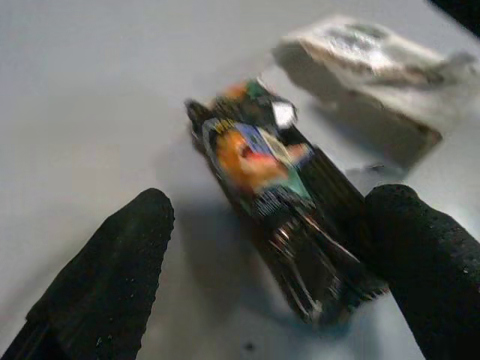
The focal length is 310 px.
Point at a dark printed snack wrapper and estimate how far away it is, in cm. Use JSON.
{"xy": [307, 210], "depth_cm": 10.4}
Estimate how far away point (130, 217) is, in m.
0.077
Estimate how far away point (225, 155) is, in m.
0.129
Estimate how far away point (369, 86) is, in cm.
17.0
